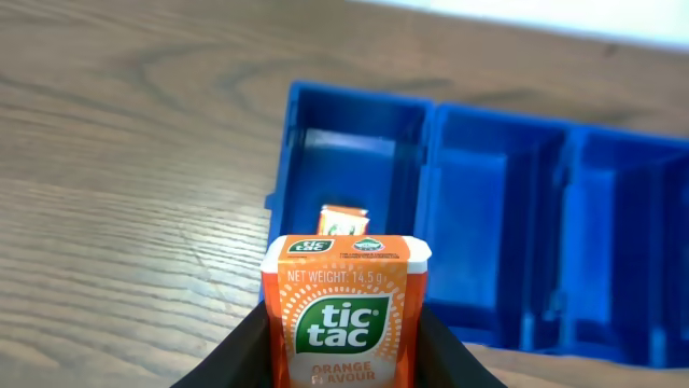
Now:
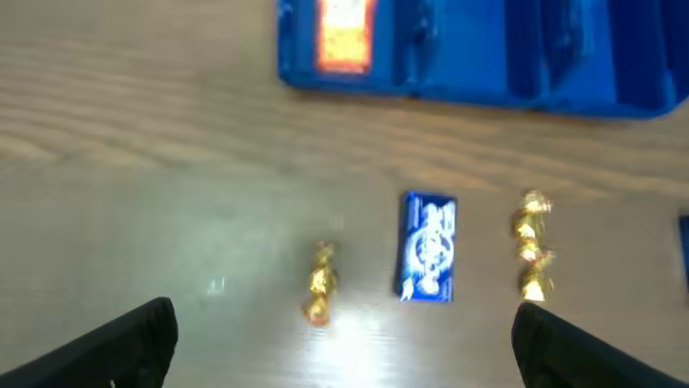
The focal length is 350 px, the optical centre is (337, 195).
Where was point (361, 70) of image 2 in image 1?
hidden
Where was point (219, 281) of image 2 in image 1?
out of view
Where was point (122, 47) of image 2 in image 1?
[120, 251]
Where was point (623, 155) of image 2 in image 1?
[612, 372]
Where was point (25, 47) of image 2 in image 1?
[32, 251]
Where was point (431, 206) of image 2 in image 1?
out of view
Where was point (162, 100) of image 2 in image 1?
[155, 307]
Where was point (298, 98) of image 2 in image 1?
hidden
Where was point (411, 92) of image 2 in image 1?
hidden
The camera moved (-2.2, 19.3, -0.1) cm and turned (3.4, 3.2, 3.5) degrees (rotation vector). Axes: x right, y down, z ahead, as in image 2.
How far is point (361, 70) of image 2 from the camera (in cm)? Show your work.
Match in image 1: hidden, so can't triangulate
Depth ≈ 25.6 cm
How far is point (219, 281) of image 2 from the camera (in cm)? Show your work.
Match in image 1: out of view, so can't triangulate
Depth ≈ 25.3 cm
